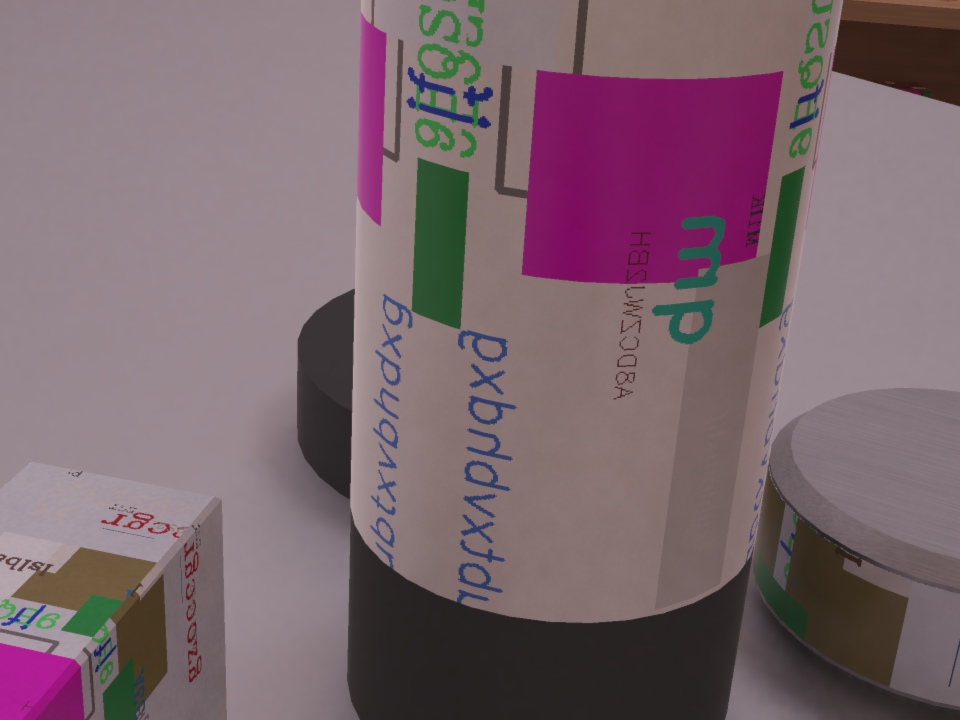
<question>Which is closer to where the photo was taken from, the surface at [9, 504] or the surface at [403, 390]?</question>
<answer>The surface at [9, 504]</answer>
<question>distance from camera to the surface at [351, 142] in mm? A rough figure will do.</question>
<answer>611 mm</answer>
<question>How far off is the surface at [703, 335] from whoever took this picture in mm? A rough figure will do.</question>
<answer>220 mm</answer>
